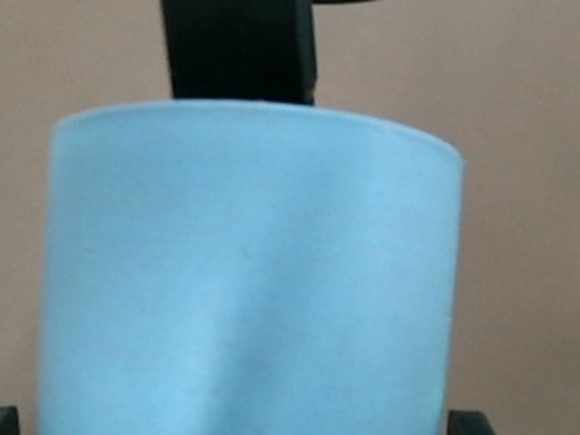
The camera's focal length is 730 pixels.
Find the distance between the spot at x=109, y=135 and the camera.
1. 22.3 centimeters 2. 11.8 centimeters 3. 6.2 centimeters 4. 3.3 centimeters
2.

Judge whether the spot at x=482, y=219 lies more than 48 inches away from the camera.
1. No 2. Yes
1.

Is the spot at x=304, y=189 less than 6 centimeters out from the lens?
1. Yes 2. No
2.

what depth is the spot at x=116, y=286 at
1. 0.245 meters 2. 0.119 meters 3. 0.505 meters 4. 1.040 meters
2.

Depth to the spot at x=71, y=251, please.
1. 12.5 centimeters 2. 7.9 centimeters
1.

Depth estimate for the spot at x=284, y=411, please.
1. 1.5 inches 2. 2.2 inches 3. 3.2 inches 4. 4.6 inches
4.

